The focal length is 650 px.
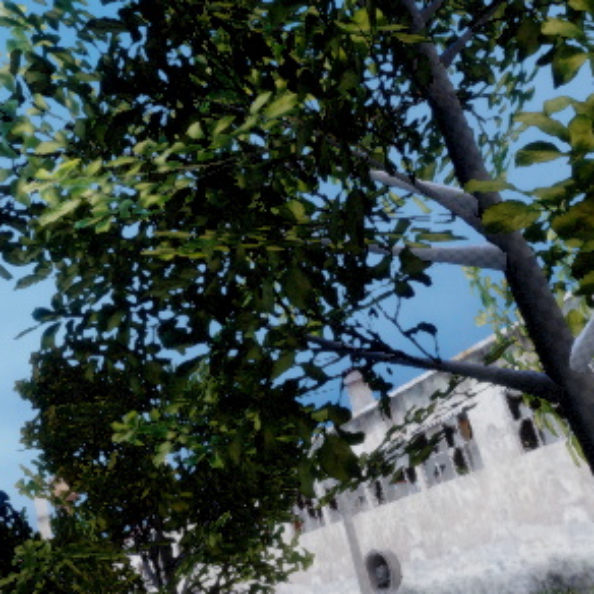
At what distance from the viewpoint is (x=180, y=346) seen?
3803mm

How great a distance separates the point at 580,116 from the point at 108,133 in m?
2.36

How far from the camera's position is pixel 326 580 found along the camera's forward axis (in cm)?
3459

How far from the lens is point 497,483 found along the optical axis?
2496 cm

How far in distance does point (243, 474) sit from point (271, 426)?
628 centimetres

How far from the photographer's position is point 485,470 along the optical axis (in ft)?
83.7

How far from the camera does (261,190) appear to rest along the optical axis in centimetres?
383

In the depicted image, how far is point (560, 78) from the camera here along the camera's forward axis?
4.39 meters

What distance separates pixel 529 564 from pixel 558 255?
22.3 meters

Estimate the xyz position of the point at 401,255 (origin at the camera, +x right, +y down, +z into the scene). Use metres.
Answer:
(0.68, -0.25, 4.08)

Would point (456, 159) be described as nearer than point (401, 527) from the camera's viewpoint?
Yes

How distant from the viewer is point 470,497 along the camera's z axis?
26.1m

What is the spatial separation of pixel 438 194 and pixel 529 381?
47.5 inches

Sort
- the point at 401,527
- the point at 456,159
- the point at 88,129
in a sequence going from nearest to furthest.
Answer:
the point at 456,159
the point at 88,129
the point at 401,527

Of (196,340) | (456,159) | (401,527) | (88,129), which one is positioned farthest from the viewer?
(401,527)

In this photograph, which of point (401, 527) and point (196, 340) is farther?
point (401, 527)

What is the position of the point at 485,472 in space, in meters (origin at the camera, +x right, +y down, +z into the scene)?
(7.77, 7.27, 25.51)

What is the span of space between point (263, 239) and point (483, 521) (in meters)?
25.3

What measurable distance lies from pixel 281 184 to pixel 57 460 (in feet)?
20.2

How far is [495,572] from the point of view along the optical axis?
24.9 m

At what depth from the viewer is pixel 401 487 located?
171ft

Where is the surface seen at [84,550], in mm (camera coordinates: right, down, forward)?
(-2805, 3431, 8795)
